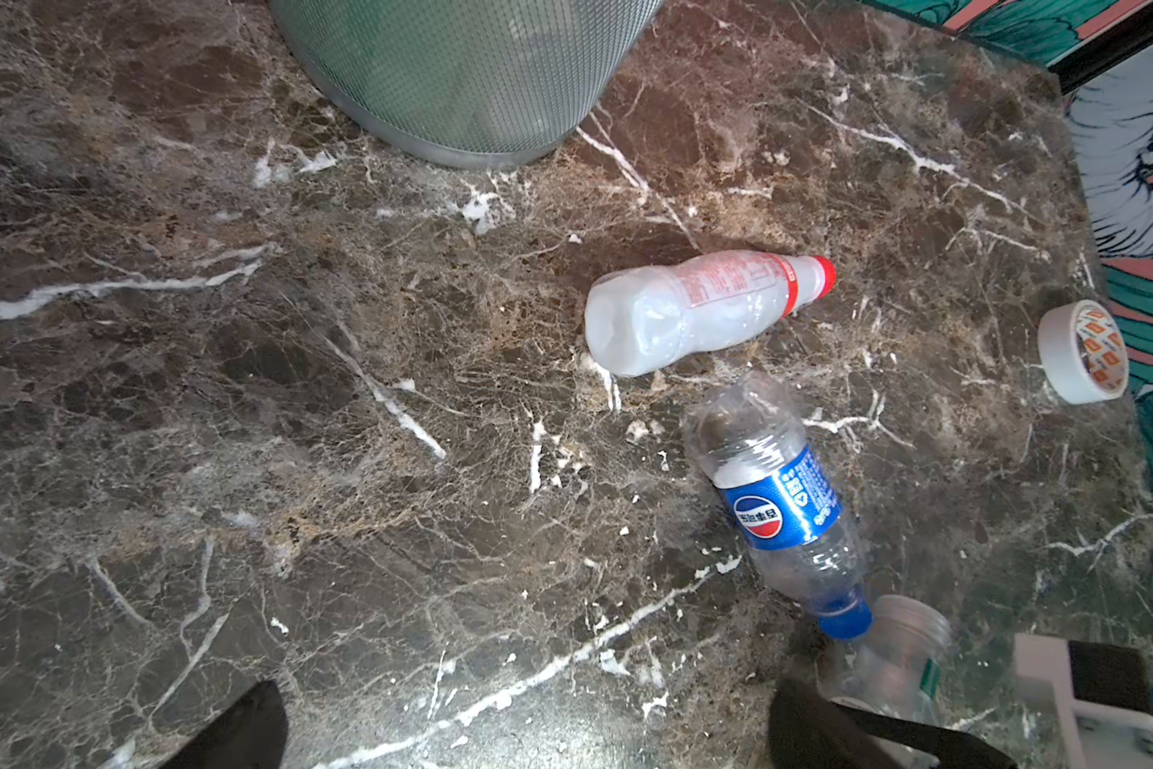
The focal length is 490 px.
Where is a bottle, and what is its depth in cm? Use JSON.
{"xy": [662, 313], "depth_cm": 26.1}
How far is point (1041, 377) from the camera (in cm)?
47.0
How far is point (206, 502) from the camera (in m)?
0.23
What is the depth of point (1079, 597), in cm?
43.8
